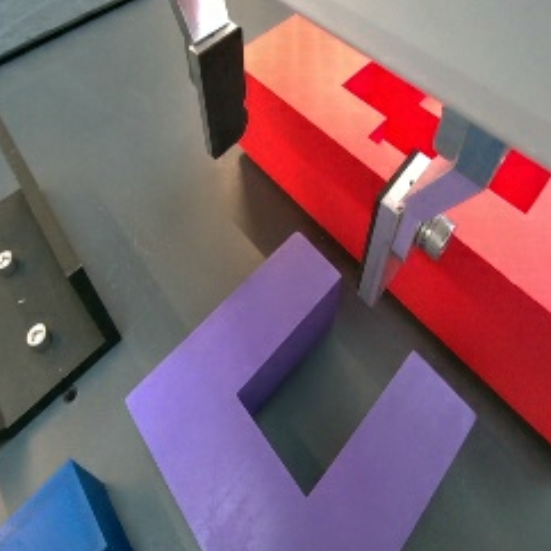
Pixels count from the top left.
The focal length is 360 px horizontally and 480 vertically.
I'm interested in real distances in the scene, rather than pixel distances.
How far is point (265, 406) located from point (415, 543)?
7.6 cm.
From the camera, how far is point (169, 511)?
15.2 cm.
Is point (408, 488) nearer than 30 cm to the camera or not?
Yes.
